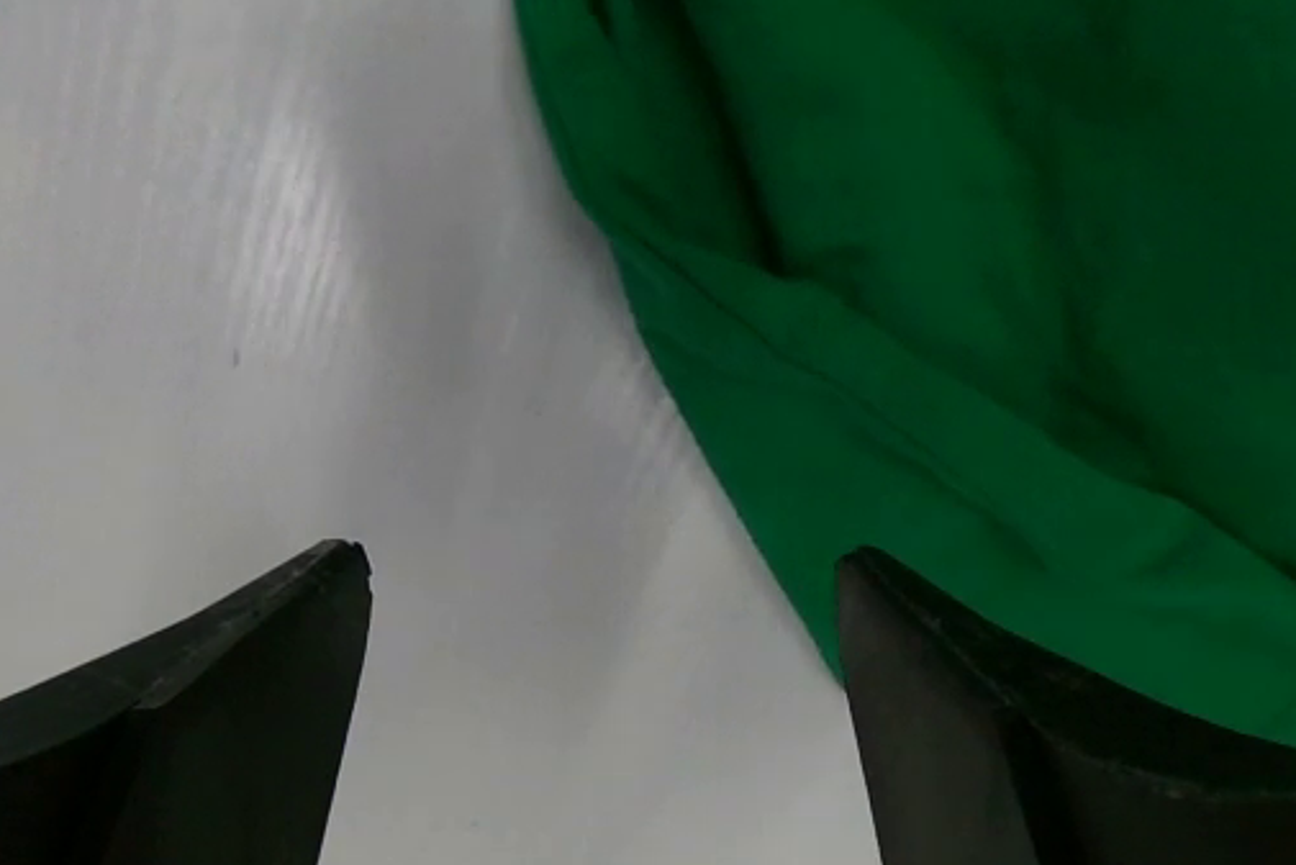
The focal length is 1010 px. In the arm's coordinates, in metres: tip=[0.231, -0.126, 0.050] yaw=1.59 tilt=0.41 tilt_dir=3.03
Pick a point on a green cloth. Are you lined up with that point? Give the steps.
Green cloth: pixel (1007, 145)
Spot straight below the gripper: (595, 422)
Gap right in the image ≈ 0.067 m
Gap up in the image ≈ 0.052 m
Image right, in the arm's axes = (cos(yaw), sin(yaw)) = (cos(1.59), sin(1.59)) = (-0.019, 1.000)
Image up, in the arm's axes = (-sin(yaw), cos(yaw)) = (-1.000, -0.019)
Move = gap right × image right + gap up × image up = 0.067 × (-0.019, 1.000) + 0.052 × (-1.000, -0.019) = (-0.053, 0.066) m
Target = tip + move = (0.231, -0.126) + (-0.053, 0.066) = (0.178, -0.060) m
Distance to move = √((-0.053)² + 0.066²) = 0.085 m
Lined up (within 0.02 m)? 0.085 ≥ 0.02, so no
